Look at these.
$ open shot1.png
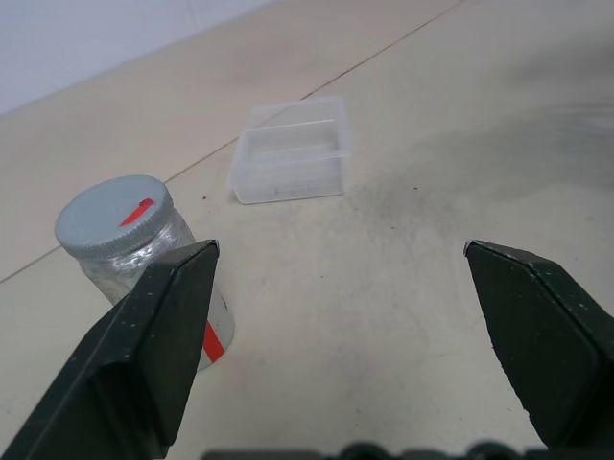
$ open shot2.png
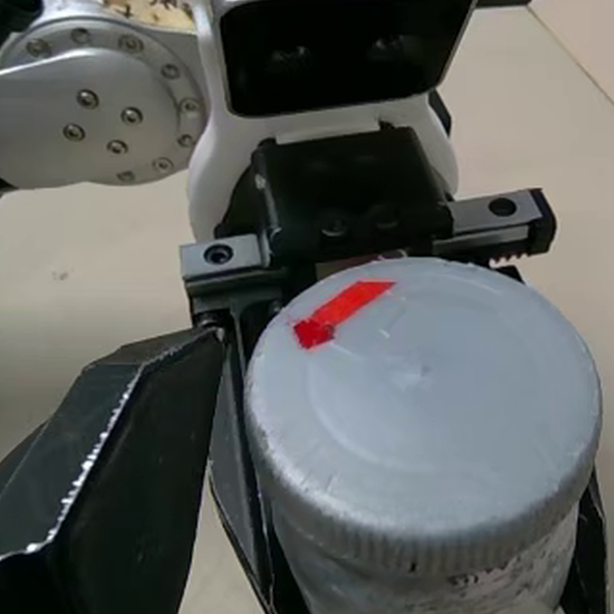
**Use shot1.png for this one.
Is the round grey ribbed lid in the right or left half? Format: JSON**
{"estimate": "left"}

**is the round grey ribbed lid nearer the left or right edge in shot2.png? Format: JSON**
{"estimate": "right"}

